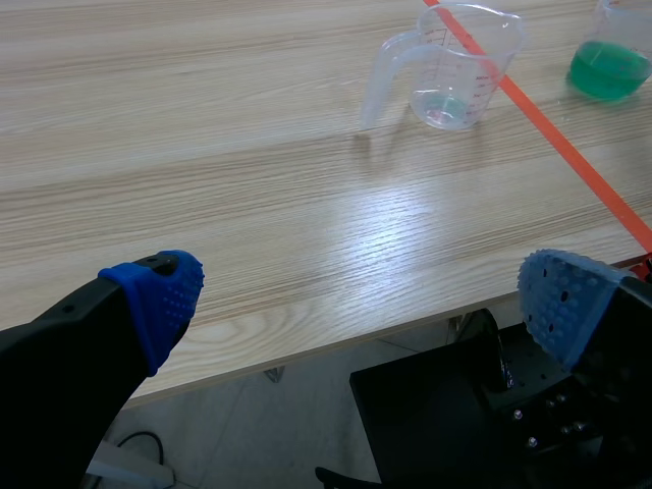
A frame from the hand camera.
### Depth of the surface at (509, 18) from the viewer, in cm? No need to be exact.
35 centimeters

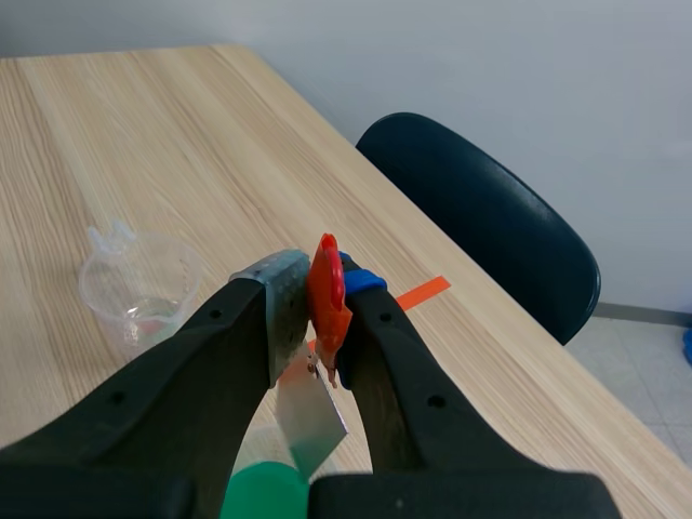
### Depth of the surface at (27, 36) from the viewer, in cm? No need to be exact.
82 centimeters

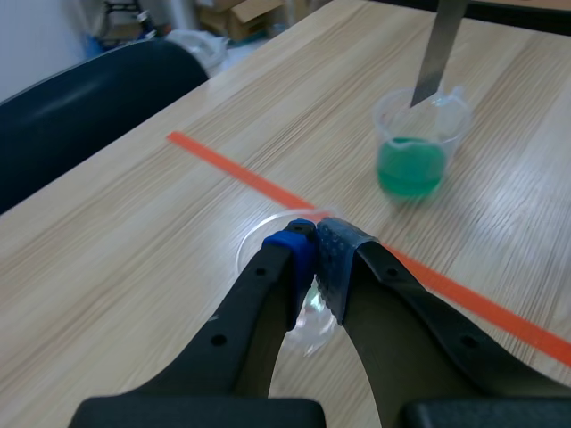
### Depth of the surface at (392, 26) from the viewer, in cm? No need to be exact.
65 centimeters

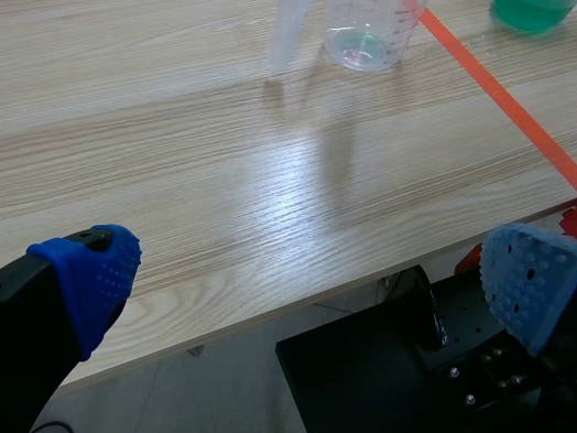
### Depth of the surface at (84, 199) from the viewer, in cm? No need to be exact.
29 centimeters

